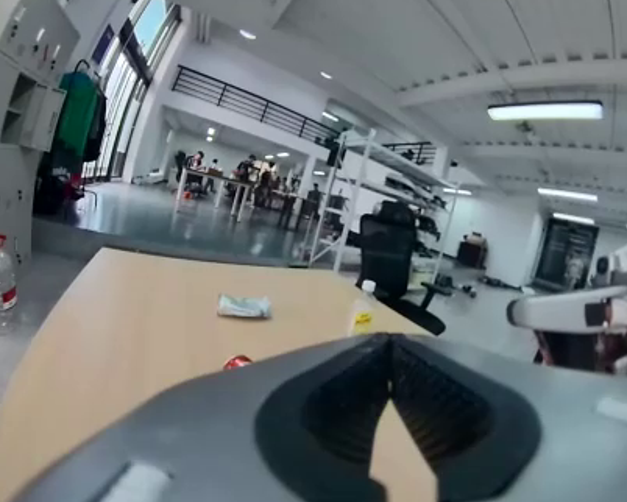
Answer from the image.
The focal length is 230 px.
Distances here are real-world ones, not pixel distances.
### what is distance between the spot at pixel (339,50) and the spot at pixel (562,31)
2.227 meters

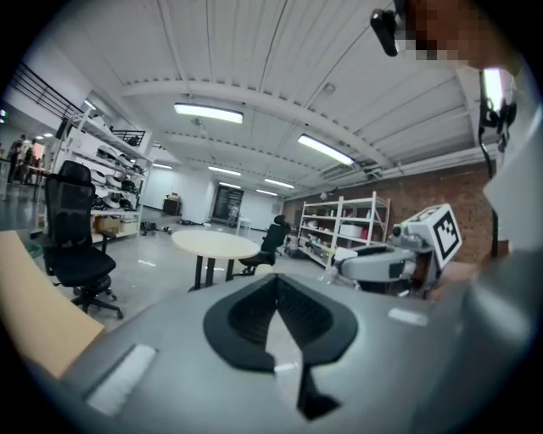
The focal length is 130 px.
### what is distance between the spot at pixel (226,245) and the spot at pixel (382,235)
2.928 meters

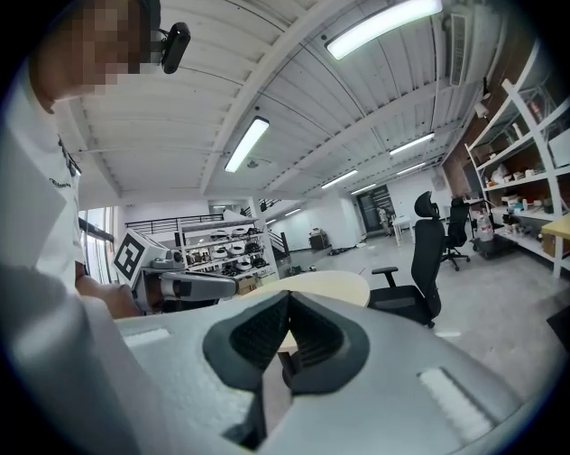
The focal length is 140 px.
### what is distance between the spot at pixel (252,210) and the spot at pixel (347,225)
3.259 meters

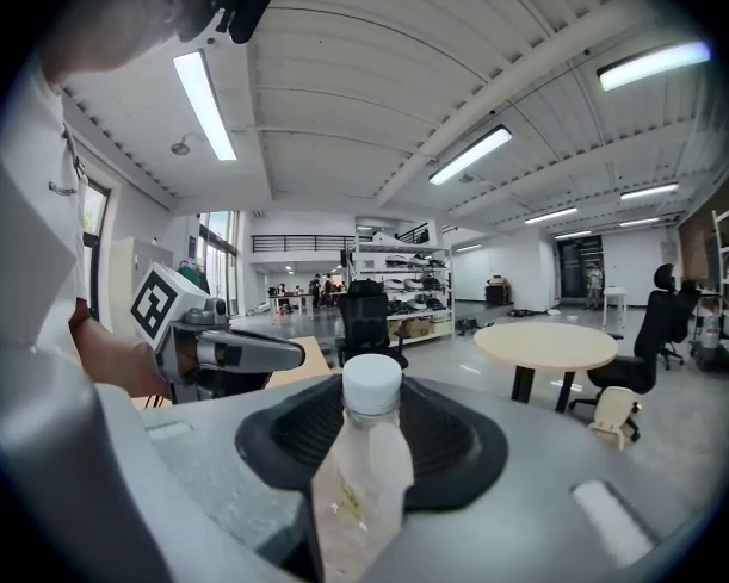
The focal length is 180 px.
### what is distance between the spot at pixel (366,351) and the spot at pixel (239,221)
6.389 meters

